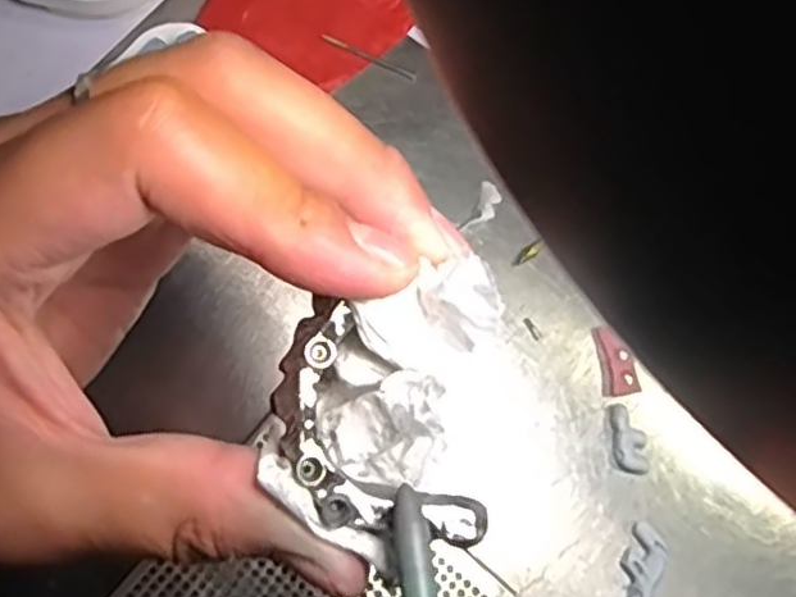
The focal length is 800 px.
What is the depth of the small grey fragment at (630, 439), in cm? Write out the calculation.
Endpoints: (623, 404), (631, 474)
Actual size ≈ 2.5 cm
Apparent size = √((631 - 623)² + (474 - 404)²) = 70 px
Depth = focal length × actual size / apparent size = 800 × 2.5 / 70 = 28.6 cm
